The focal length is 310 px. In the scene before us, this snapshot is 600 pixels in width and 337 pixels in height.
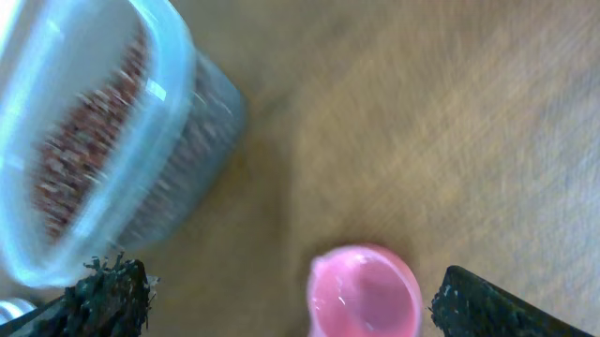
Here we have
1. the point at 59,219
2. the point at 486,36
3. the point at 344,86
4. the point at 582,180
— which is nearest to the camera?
the point at 582,180

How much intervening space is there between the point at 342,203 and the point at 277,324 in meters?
0.081

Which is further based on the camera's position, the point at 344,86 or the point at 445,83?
the point at 344,86

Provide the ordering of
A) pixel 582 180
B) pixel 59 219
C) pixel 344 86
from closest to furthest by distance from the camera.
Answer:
pixel 582 180
pixel 344 86
pixel 59 219

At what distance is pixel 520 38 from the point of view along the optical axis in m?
0.136

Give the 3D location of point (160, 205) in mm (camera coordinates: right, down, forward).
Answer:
(-71, 20, 158)

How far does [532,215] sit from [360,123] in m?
0.088

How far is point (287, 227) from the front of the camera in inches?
7.15

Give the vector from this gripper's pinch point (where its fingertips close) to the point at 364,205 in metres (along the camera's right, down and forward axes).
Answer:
(0.036, -0.015, 0.066)

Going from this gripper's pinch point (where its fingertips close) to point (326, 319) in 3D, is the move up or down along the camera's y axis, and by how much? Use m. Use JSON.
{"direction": "down", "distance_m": 0.046}

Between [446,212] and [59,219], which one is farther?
[59,219]

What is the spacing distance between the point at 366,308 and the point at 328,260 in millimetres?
30

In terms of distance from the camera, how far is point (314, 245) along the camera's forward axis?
0.564 ft

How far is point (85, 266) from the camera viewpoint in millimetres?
152

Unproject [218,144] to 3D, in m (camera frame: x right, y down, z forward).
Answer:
(-0.044, -0.013, 0.172)

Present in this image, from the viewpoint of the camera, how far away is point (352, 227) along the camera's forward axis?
162 mm

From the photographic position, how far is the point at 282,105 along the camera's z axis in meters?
0.194

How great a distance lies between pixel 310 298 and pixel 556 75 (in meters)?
0.157

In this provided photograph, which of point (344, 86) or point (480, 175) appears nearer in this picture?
point (480, 175)

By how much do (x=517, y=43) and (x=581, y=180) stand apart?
0.065 meters

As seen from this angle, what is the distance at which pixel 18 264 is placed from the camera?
16.9cm

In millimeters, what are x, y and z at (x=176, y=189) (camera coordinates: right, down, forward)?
(-64, 11, 161)

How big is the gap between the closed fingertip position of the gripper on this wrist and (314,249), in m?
0.078

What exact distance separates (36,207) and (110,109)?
0.256 ft

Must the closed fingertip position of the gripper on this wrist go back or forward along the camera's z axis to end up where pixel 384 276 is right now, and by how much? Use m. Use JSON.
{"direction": "forward", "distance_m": 0.056}

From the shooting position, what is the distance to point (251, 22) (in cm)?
21.7

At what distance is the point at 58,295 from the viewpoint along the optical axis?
0.964ft
